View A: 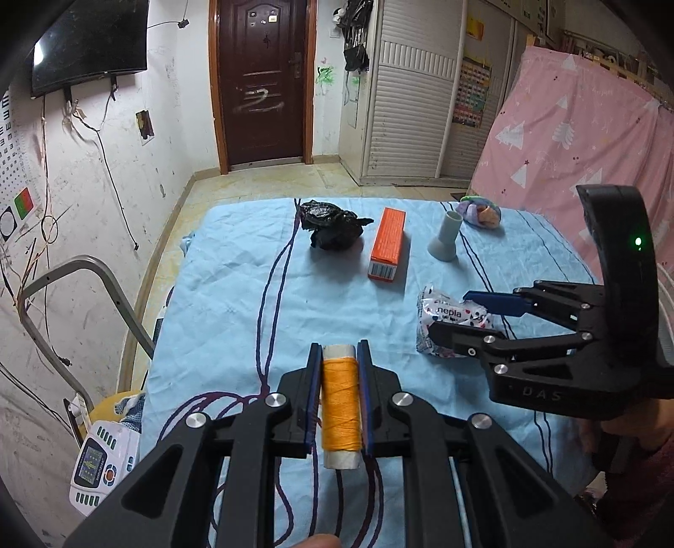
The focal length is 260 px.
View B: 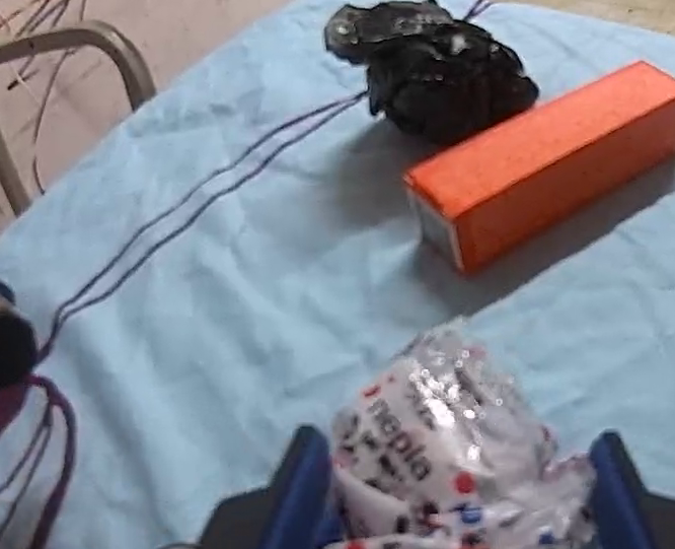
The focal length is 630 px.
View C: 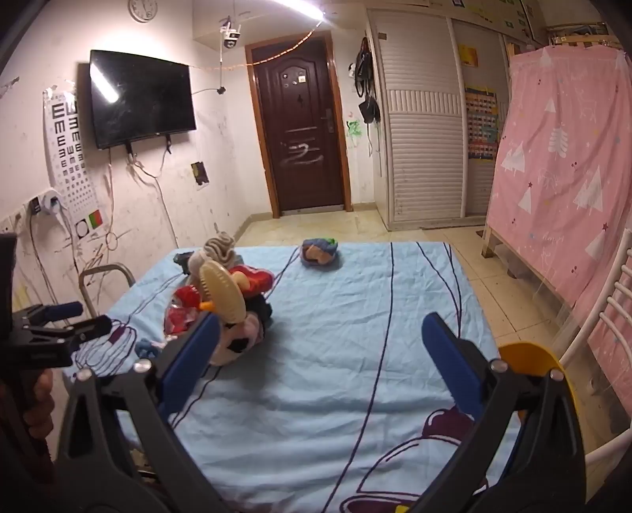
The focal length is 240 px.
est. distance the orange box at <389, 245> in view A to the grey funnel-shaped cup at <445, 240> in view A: 6.8 cm
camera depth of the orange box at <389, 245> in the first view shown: 22.6 cm
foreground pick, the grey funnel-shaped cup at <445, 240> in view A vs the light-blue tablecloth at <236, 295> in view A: The light-blue tablecloth
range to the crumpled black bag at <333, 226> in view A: 22.3 cm
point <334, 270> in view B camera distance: 18.2 cm
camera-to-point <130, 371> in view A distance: 80.2 cm
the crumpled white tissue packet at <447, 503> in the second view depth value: 9.8 cm
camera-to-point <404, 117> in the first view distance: 162.7 cm
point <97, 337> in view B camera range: 18.9 cm
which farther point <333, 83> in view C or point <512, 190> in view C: Point <333, 83> in view C
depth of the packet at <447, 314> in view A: 16.5 cm
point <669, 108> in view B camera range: 16.2 cm
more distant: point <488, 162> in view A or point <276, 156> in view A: Point <276, 156> in view A
